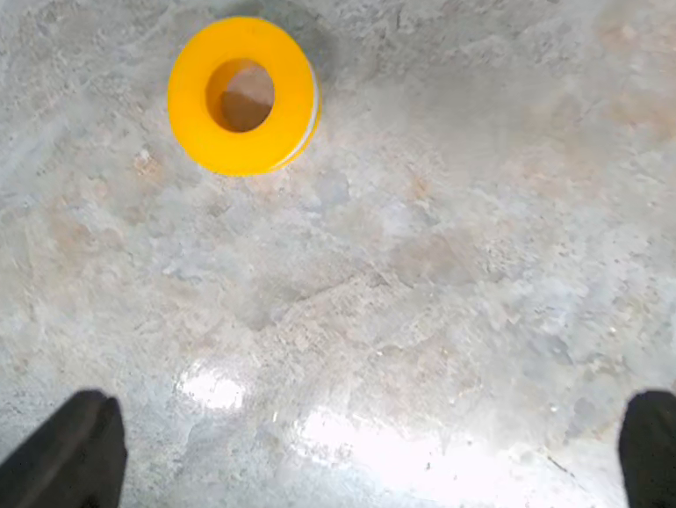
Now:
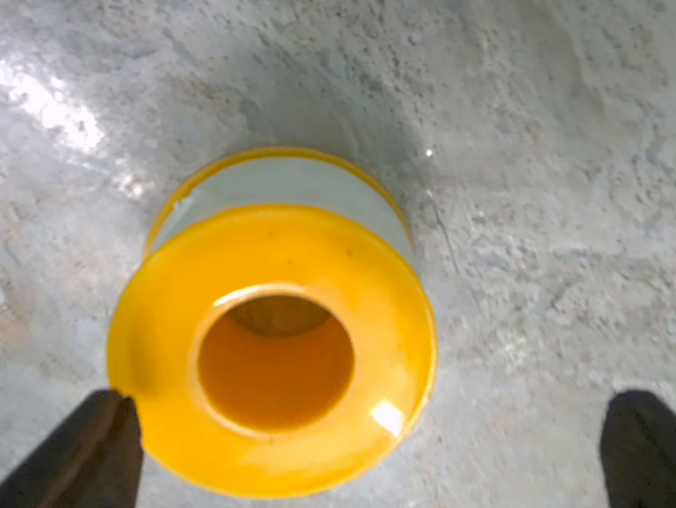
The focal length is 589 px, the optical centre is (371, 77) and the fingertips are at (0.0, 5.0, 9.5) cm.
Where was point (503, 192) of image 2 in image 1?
out of view
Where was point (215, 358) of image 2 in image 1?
[222, 106]
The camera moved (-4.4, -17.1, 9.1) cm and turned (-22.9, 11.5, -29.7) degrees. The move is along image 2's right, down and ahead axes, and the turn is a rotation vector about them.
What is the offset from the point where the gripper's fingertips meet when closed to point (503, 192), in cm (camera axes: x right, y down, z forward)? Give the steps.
Match in image 1: out of view, so can't triangulate
Depth by eye: about 13.0 cm
Right of the camera = (x - centre x) * depth / focal length = (503 - 371) * 13.0 / 589 = 2.9 cm
Down from the camera = (y - centre y) * depth / focal length = (192 - 77) * 13.0 / 589 = 2.5 cm
Offset = (right, down, depth) - fingertips = (2.9, 2.5, 13.0) - (0.0, 5.0, 9.5) = (2.9, -2.5, 3.5) cm
If I closed now, would that point be between the fingertips? no
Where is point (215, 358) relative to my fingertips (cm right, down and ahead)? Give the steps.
Match in image 1: (222, 106)
Lens distortion: small
With the camera's turn undone = (222, 106) rotated by (22.9, -11.5, 29.7) degrees = (144, -265)
Parallax in y = -265 - 358 = -623 px
Pixels from centre = -265 - 77 = -342 px
Depth = (focal length * move down - pixels from centre * move ahead) / parallax = (589 * (-17.1) - (-342) * 9.1) / (-623) = (-10071.9 - (-3112.2)) / (-623) = -6959.7 / (-623) = 11.2 cm
Right of the camera: about -3.0 cm
Down from the camera: about 5.0 cm
Offset = (right, down, depth) - fingertips = (-3.0, 5.0, 11.2) - (0.0, 5.0, 9.5) = (-3.0, 0.0, 1.7) cm
If I closed now, would that point be between the fingertips? no
